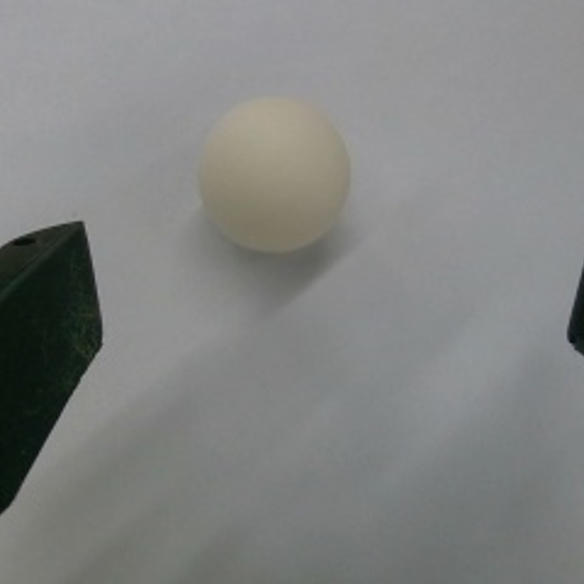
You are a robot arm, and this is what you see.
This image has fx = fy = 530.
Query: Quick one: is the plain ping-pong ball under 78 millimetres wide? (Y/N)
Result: Y.
